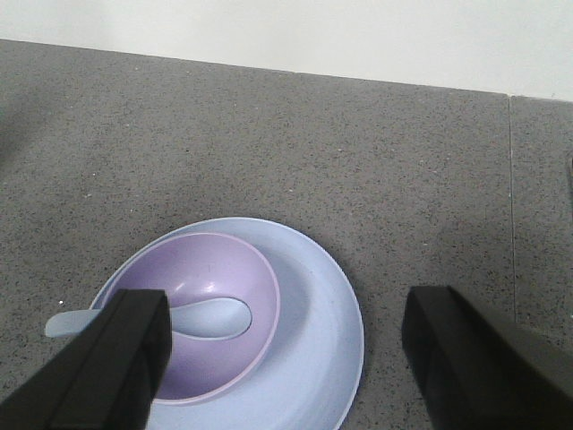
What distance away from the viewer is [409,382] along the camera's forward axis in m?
0.34

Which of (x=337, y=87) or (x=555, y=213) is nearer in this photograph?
(x=555, y=213)

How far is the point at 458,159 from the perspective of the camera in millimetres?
487

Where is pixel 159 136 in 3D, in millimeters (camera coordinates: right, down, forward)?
(-156, -79, 546)

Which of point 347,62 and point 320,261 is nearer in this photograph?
point 320,261

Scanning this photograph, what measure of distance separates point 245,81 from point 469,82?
28.8 centimetres

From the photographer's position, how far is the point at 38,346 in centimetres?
37.1

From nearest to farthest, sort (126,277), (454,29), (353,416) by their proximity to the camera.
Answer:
1. (353,416)
2. (126,277)
3. (454,29)

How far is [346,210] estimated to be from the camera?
0.45 meters

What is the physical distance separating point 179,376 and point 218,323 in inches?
1.97

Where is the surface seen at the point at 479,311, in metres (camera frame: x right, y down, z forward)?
(0.040, 0.023, 0.092)

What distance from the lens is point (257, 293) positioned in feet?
1.20

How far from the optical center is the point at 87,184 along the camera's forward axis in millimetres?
496

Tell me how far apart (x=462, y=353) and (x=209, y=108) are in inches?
20.80

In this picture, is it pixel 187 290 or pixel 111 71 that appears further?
pixel 111 71

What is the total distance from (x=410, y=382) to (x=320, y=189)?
20.8cm

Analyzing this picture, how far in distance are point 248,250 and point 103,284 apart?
0.497 feet

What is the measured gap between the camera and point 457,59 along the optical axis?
1.770ft

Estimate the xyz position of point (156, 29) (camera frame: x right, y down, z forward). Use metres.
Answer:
(-0.185, -0.243, 0.631)

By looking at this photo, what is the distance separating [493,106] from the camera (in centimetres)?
54.2

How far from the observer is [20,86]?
63.5 cm

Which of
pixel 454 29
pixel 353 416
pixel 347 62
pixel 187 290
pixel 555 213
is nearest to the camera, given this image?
pixel 353 416

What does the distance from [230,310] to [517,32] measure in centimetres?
42.9
